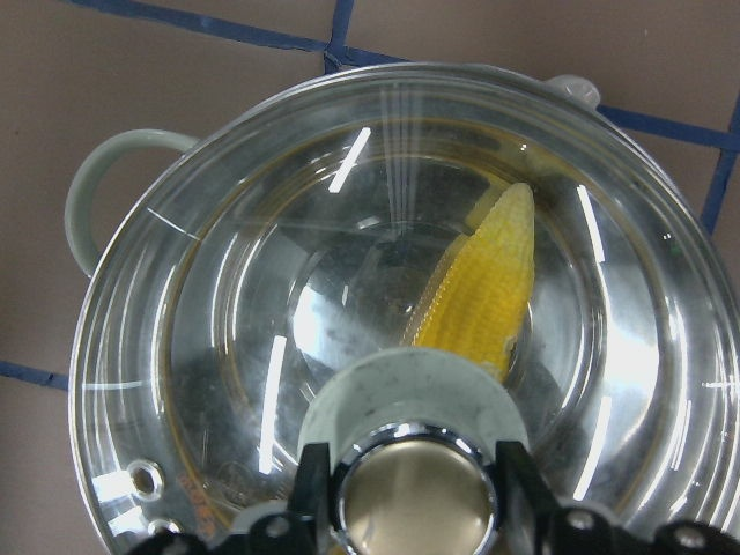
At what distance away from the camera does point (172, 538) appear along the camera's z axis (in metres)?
0.104

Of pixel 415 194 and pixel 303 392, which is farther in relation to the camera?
pixel 303 392

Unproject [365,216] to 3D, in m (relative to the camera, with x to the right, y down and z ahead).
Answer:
(-0.005, -0.026, 0.241)

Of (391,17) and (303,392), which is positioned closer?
(303,392)

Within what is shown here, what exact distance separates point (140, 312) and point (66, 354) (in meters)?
0.186

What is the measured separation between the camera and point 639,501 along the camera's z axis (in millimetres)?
219

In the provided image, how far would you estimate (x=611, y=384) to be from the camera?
9.40 inches

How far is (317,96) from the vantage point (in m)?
0.183

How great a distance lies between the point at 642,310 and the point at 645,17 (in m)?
0.194

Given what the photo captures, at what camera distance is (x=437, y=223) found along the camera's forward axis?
24.9cm

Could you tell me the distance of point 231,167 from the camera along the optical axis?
19.4cm

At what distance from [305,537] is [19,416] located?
0.330m

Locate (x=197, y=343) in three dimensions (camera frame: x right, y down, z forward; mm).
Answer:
(-75, 29, 223)

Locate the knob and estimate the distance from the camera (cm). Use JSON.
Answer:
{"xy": [413, 503], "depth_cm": 13.1}

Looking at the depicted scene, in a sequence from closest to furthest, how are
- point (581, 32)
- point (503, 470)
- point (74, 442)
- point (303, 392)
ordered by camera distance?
point (503, 470) < point (74, 442) < point (303, 392) < point (581, 32)

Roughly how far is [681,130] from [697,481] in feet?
0.669

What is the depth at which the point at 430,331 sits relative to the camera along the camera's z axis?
0.808 ft

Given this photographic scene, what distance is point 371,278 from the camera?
258 millimetres
